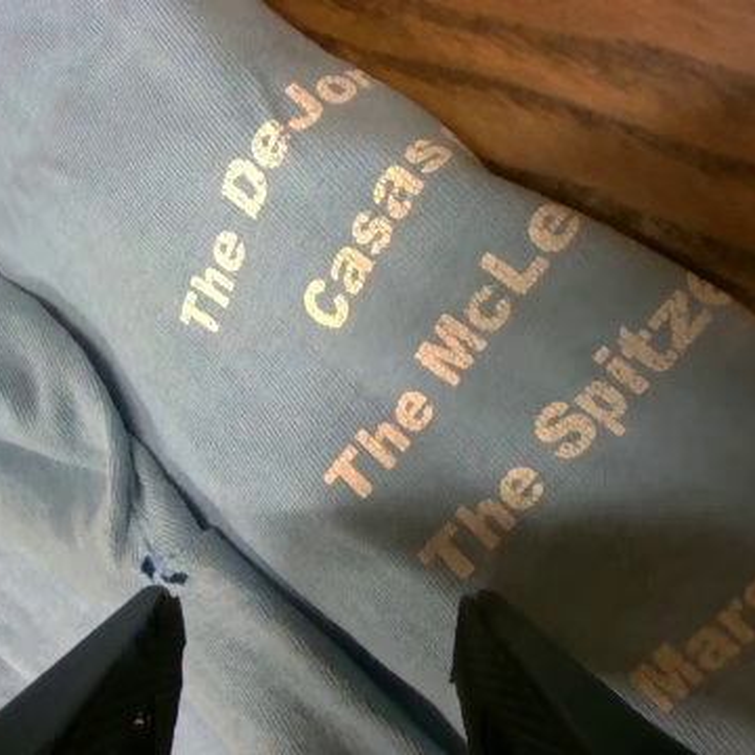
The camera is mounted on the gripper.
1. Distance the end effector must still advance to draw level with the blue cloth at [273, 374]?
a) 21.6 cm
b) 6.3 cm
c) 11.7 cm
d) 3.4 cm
d
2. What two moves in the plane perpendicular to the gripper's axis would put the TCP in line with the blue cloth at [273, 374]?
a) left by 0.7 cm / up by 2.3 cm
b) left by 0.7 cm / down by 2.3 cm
a
